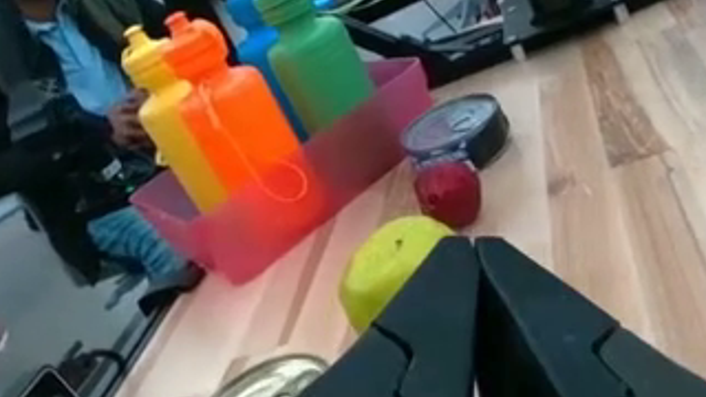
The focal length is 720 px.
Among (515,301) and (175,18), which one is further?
(175,18)

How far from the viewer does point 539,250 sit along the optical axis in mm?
424

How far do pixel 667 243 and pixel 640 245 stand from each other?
0.046ft

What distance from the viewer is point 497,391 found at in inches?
3.47

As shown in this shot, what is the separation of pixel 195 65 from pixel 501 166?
0.814ft

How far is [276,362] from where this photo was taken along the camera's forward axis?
1.222 ft

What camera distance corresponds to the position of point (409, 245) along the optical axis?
1.199 feet

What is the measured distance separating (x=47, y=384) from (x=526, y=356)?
0.463m

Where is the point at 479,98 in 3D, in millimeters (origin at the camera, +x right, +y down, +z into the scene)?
(106, -84, 586)

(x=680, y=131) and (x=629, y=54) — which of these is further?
(x=629, y=54)

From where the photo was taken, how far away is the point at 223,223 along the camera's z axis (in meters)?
0.558

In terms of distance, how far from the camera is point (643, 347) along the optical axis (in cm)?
7.0

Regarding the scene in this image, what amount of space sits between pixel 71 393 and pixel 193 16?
1.450ft

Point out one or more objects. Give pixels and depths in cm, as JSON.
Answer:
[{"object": "table", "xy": [603, 219], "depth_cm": 41.8}]

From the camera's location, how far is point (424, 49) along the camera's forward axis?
750 mm

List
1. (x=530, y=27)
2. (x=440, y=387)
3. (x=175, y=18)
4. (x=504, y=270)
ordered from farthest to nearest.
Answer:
1. (x=530, y=27)
2. (x=175, y=18)
3. (x=504, y=270)
4. (x=440, y=387)

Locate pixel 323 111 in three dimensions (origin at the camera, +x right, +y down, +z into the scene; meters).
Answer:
(-0.024, -0.074, 0.604)

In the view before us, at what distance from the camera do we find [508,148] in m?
0.556
